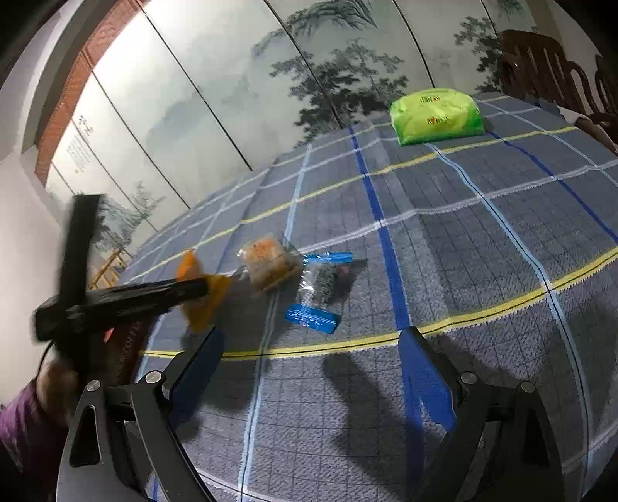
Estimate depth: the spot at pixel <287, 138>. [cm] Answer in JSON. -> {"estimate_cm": 97.8}
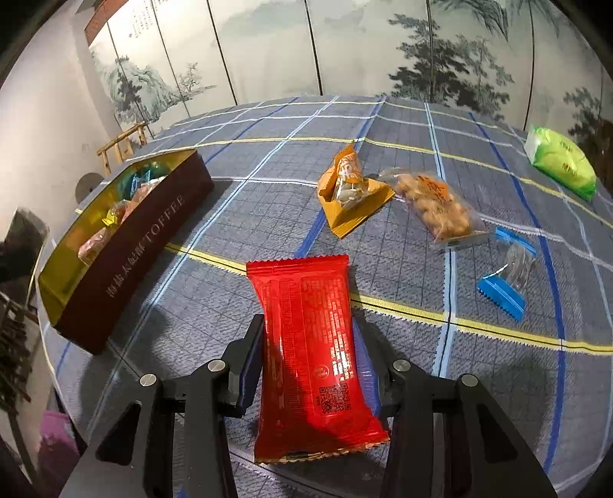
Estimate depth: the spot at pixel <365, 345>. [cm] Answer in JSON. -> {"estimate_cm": 9.1}
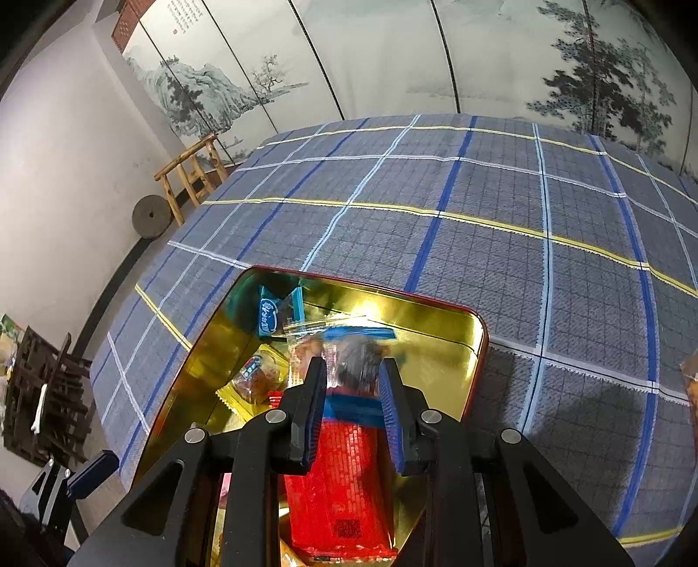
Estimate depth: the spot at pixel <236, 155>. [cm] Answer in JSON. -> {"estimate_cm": 151.0}
